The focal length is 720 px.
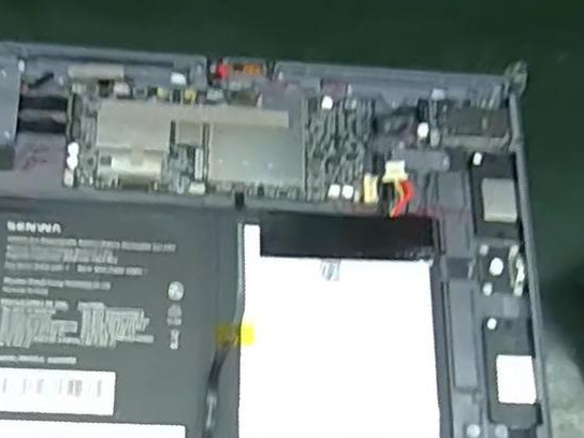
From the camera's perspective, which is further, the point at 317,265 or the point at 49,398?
the point at 317,265

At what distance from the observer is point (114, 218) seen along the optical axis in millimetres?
272

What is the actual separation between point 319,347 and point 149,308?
0.065 meters

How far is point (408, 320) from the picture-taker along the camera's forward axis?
28.1 cm

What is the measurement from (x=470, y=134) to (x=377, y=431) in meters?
0.130

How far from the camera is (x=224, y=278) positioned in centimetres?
27.1

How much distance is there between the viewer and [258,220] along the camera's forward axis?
28.3 cm

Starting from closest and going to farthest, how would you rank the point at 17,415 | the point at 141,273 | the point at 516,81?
the point at 17,415
the point at 141,273
the point at 516,81

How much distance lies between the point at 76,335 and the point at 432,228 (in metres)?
0.145

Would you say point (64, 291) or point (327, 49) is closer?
point (64, 291)

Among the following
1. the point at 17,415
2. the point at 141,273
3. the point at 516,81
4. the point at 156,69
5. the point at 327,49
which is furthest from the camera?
the point at 327,49

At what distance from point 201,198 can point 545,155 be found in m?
0.206

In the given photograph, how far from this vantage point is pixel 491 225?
0.303 m

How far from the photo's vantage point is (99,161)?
0.278m

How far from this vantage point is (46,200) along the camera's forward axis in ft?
0.883

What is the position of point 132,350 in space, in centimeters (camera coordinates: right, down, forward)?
(-5.9, 4.8, 25.6)

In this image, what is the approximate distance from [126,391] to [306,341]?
0.227 ft

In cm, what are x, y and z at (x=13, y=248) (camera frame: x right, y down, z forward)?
(-10.4, 1.1, 25.9)

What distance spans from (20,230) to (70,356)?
5.2cm

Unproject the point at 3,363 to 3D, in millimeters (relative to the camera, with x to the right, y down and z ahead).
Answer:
(-103, 51, 244)

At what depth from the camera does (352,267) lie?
0.930ft

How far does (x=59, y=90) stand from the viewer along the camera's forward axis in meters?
0.285

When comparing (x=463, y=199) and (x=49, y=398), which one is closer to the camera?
(x=49, y=398)
